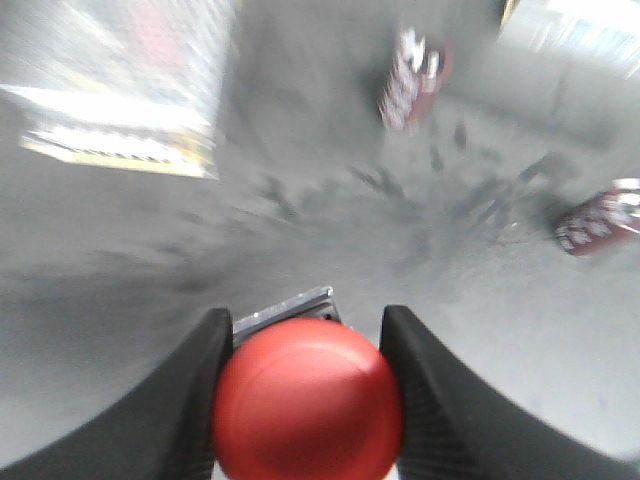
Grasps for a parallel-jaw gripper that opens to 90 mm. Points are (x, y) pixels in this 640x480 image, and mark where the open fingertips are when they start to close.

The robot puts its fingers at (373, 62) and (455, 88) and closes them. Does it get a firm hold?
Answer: Yes

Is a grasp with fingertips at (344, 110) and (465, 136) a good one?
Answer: No

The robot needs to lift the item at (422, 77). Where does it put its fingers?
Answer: [[373, 69], [452, 89]]

